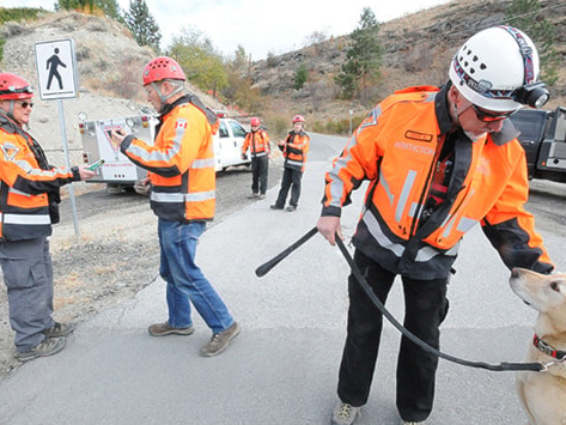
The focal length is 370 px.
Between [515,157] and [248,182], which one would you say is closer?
[515,157]

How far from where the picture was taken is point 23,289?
286 centimetres

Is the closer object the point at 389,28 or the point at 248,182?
the point at 248,182

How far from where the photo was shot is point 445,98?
1.75m

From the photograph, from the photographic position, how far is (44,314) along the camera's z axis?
9.76 feet

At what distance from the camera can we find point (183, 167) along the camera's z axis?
2554 millimetres

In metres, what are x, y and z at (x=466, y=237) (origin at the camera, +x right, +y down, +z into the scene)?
(3.04, 0.42, 6.23)

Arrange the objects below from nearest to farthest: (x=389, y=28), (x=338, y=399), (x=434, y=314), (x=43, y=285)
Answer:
(x=434, y=314), (x=338, y=399), (x=43, y=285), (x=389, y=28)

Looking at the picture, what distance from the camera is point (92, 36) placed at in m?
29.9

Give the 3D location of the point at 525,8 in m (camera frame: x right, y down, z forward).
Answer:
(21.85, -18.35, 34.02)

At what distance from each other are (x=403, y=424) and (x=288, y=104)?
60.8 meters

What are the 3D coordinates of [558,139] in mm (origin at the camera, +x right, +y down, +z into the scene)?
(6964, -1850, 9587)

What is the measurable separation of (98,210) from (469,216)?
8.77m

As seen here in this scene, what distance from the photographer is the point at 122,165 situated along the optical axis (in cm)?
964

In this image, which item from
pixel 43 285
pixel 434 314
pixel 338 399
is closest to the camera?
pixel 434 314

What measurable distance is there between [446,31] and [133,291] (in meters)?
65.8

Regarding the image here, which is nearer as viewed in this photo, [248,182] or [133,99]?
[248,182]

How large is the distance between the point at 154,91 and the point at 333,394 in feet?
8.27

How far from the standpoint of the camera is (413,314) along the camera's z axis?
211 centimetres

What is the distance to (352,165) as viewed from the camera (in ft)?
6.46

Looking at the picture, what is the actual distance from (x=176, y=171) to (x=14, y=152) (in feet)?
4.23

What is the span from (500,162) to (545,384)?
1.06 m

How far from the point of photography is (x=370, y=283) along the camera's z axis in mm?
2119
